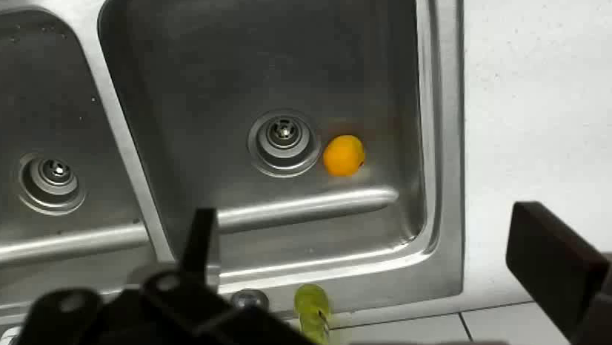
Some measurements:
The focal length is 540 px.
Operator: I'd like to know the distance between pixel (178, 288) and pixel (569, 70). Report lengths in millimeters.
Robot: 681 mm.
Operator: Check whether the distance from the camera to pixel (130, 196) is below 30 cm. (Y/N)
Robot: N.
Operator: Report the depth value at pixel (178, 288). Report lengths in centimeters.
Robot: 11.1 cm.
